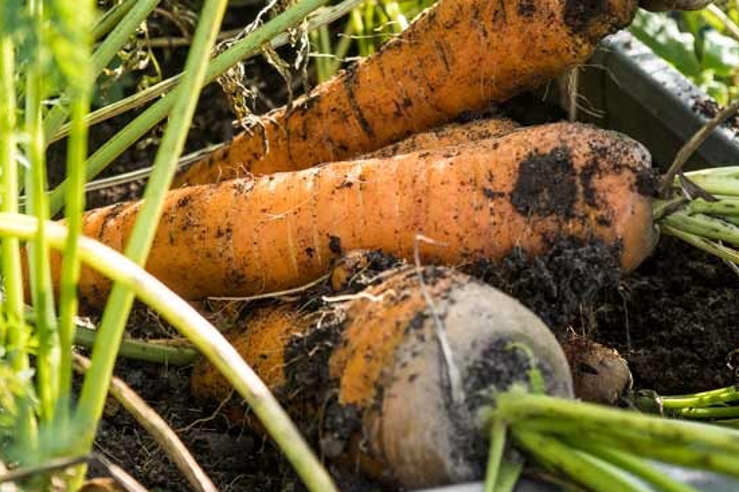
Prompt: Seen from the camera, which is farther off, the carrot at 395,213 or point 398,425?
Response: The carrot at 395,213

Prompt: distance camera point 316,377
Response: 17.8 in

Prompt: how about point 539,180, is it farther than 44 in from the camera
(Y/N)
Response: N

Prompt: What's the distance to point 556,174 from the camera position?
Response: 19.0 in

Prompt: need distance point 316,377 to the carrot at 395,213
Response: 2.5 in

